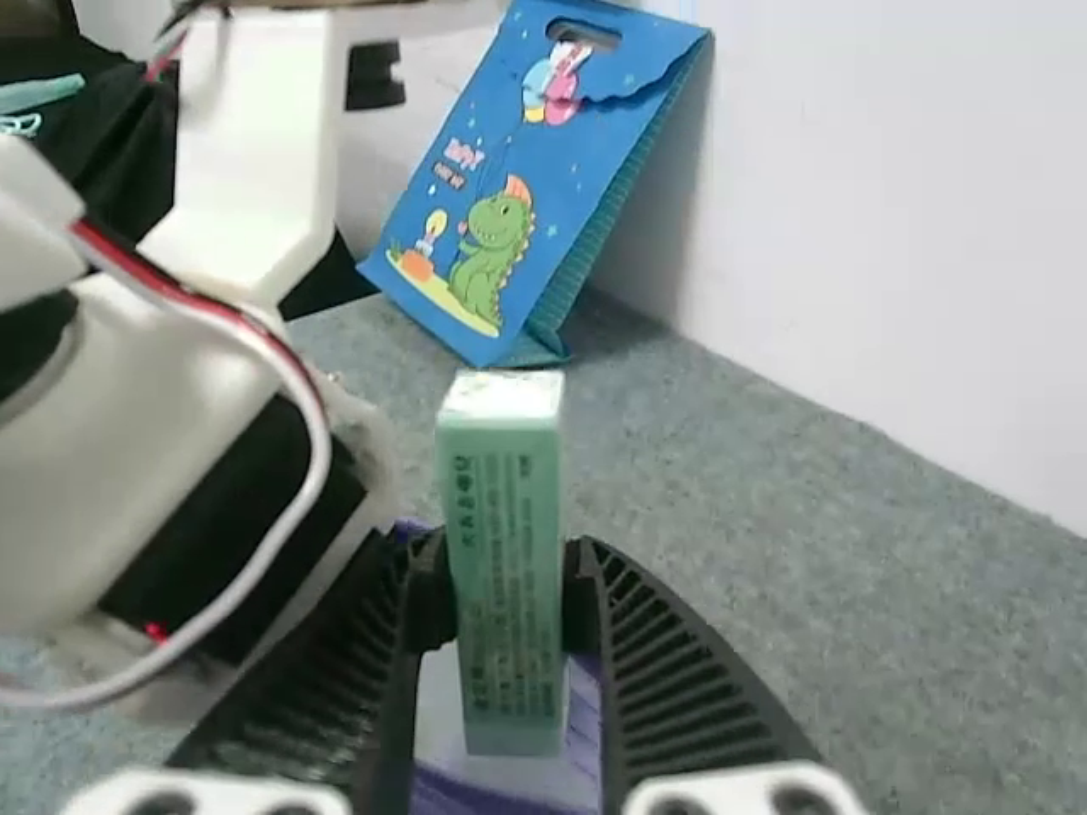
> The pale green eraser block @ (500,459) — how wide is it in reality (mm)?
Around 17 millimetres.
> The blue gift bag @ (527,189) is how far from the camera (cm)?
Around 55.5 centimetres.
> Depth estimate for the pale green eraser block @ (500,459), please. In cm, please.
Around 10.8 centimetres.
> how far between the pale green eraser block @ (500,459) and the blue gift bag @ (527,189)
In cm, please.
Around 47.8 centimetres.
